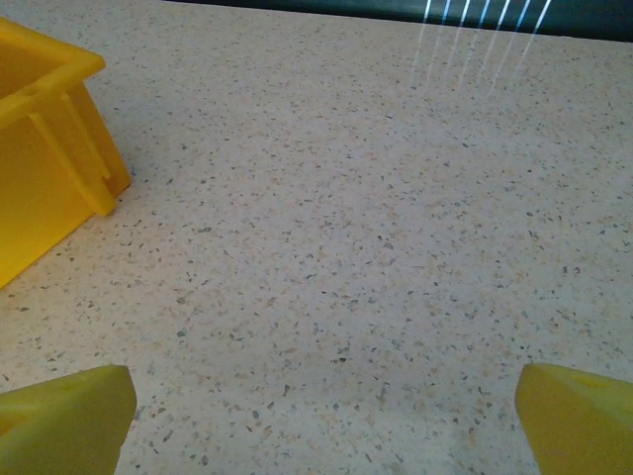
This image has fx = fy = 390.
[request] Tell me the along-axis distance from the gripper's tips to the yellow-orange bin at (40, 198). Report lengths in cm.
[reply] 10.3 cm
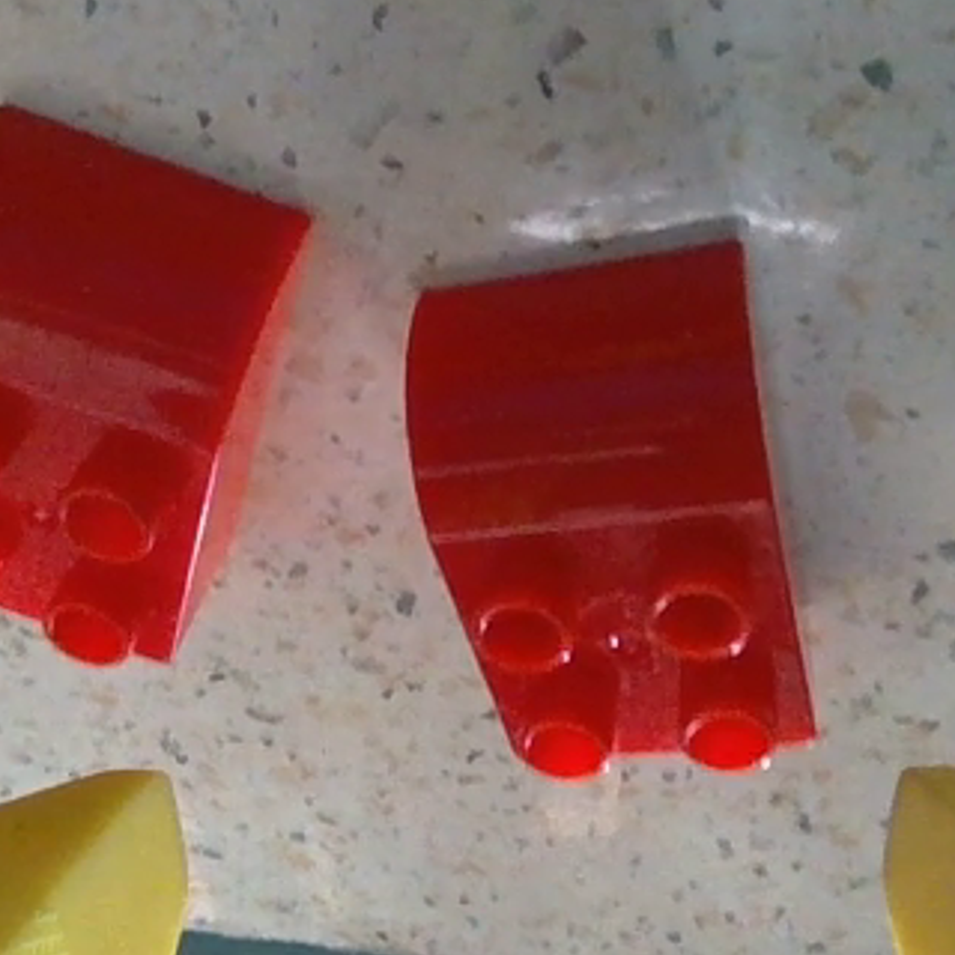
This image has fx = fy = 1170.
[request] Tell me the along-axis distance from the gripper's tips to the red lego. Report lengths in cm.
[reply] 1.9 cm
